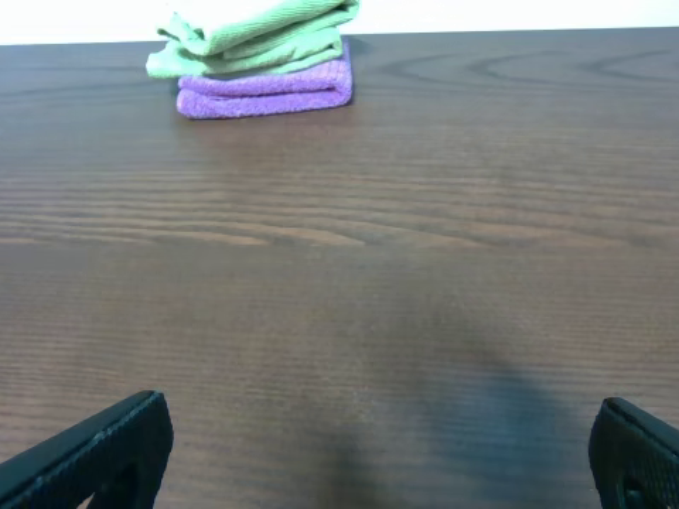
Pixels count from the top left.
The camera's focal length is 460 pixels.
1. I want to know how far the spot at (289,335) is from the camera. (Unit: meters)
0.245
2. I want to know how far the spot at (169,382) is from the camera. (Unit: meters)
0.233
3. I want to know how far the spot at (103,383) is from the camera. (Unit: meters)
0.237
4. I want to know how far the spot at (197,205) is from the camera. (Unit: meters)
0.333
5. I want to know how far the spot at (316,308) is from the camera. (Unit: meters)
0.255
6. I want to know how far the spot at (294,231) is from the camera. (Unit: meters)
0.302
